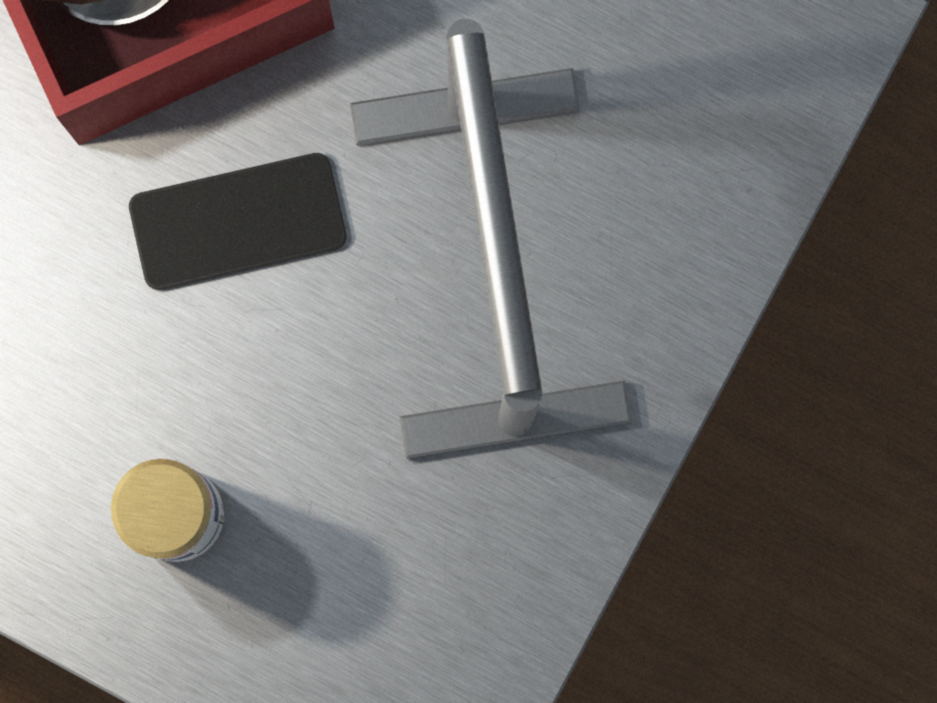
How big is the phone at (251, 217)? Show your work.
Physical size ≈ 14.6 cm
Endpoints: (136, 244), (338, 198)
Size in the image = √((338 − 136)² + (244 − 198)²) = 207 px
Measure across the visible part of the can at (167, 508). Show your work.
Physical size ≈ 6.5 cm
Endpoints: (155, 557), (179, 462)
Size in the image = √((179 − 155)² + (557 − 462)²) = 98 px
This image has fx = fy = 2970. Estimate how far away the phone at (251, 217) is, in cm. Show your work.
Depth = focal length × physical size ÷ size in the image = 2970 × 14.6 ÷ 207 = 209.5 cm
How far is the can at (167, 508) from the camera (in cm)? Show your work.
Depth = focal length × physical size ÷ size in the image = 2970 × 6.5 ÷ 98 = 197.0 cm
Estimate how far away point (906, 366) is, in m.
2.716
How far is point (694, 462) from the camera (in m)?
2.707
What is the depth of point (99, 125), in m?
2.077
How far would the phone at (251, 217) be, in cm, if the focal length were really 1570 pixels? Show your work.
Depth = focal length × physical size ÷ size in the image = 1570 × 14.6 ÷ 207 = 110.7 cm
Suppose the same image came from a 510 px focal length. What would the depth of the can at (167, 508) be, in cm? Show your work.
Depth = focal length × physical size ÷ size in the image = 510 × 6.5 ÷ 98 = 33.8 cm
